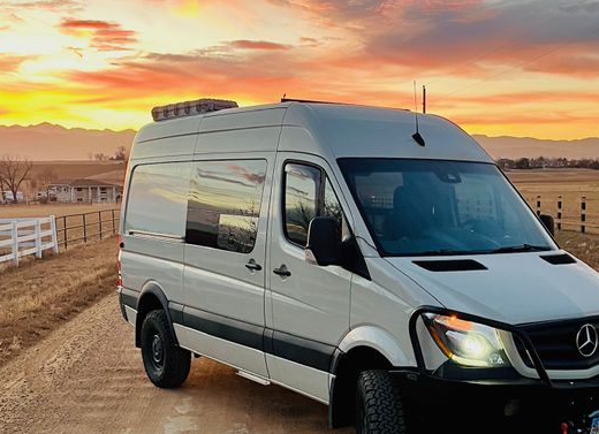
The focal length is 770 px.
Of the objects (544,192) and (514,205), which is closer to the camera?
(514,205)

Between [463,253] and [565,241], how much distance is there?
20.7 metres

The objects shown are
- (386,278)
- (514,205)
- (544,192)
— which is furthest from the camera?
(544,192)

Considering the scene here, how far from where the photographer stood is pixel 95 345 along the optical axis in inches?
380

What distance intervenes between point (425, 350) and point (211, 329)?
2692 millimetres

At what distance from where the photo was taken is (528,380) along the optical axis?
172 inches

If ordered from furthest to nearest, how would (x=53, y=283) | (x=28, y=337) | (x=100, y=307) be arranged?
(x=53, y=283), (x=100, y=307), (x=28, y=337)

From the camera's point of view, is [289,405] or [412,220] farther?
[289,405]

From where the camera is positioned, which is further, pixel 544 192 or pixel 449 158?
pixel 544 192

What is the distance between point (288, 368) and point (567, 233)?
2377 cm

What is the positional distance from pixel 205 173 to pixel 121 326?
15.3 feet

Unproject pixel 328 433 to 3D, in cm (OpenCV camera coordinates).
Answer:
(23, 169, 602)

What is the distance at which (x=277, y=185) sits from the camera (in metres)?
5.95

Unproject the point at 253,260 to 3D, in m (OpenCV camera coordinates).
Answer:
(-0.36, 0.35, 6.10)

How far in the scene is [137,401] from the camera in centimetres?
703

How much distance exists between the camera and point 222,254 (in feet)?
21.5

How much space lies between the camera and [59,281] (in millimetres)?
16171

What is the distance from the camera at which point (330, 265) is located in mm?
5119

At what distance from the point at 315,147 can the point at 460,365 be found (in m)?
1.98

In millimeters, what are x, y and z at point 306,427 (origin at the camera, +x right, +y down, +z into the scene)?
(60, 1678, 6156)

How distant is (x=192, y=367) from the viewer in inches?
331

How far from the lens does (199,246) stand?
6.94m

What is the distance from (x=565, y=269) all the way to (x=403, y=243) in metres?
1.08
